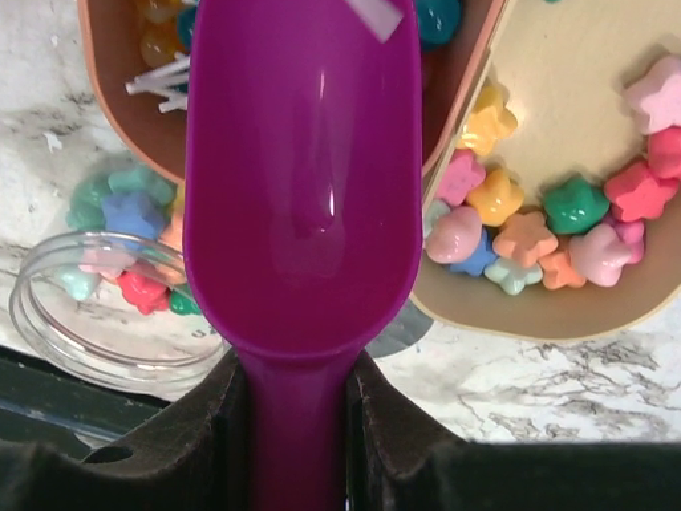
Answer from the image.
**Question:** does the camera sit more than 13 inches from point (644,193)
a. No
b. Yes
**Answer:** a

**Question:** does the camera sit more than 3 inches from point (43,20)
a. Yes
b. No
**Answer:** a

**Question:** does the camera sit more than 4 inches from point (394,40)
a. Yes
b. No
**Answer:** a

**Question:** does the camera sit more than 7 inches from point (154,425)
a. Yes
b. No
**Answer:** b

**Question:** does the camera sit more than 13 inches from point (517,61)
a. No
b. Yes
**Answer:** a

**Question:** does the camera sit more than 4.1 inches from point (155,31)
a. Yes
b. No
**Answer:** a

